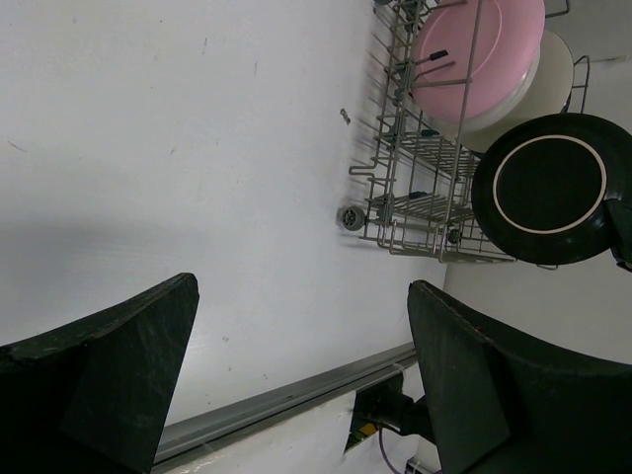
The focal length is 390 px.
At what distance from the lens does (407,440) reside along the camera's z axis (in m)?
0.961

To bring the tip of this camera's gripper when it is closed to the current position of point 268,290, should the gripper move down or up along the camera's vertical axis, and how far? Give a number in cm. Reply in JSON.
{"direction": "down", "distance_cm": 4.5}

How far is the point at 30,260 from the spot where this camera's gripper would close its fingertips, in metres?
0.235

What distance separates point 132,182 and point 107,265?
7.2cm

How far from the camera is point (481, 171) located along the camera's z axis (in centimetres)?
59.8

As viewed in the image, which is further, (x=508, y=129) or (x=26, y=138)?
(x=508, y=129)

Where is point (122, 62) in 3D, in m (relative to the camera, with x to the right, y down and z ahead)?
(-0.152, -0.140, 0.303)

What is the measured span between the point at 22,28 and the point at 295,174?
292mm

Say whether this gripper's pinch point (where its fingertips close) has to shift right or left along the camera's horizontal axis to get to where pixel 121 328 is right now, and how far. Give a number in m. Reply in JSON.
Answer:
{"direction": "left", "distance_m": 0.041}

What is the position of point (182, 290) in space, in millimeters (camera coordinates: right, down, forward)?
(-47, 18, 135)

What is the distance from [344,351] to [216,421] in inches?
10.27

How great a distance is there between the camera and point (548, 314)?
34.03 inches

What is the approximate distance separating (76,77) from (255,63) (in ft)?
0.595

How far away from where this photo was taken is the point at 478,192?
23.46 inches

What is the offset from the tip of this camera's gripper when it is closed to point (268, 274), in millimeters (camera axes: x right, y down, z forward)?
(-52, 24, 325)

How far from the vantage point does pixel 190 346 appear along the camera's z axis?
399 mm

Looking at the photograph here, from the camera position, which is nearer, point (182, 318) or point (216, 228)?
point (182, 318)

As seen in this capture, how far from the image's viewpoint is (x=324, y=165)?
1.731 ft

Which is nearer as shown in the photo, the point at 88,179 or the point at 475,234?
the point at 88,179

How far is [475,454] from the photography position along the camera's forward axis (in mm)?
86

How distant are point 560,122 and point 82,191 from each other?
587 millimetres

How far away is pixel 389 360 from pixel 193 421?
0.487 metres

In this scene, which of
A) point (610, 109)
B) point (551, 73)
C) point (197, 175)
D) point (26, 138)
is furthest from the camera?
point (610, 109)

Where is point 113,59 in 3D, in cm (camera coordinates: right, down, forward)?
(-15.7, -14.0, 29.7)

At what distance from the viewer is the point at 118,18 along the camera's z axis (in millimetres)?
295

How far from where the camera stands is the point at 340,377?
659 millimetres

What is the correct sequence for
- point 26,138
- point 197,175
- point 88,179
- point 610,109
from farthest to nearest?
point 610,109 → point 197,175 → point 88,179 → point 26,138
